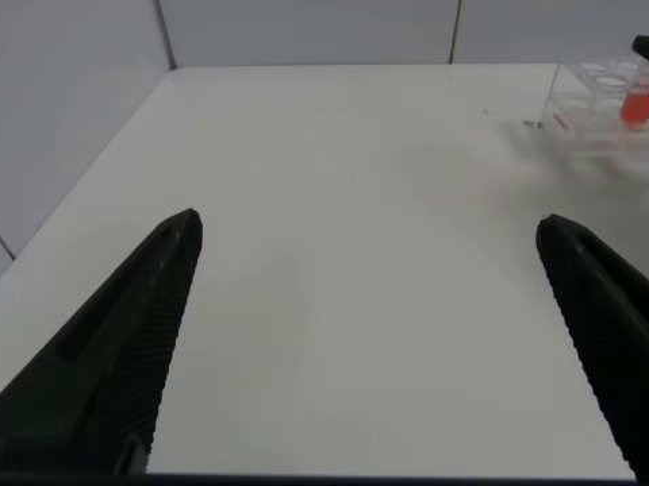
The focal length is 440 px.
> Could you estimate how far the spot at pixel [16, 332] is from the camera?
11.3 inches.
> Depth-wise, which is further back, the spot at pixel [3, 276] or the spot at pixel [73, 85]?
The spot at pixel [73, 85].
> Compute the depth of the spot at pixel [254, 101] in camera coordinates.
21.0 inches.
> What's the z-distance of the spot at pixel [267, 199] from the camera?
15.2 inches.
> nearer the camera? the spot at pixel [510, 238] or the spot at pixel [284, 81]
The spot at pixel [510, 238].
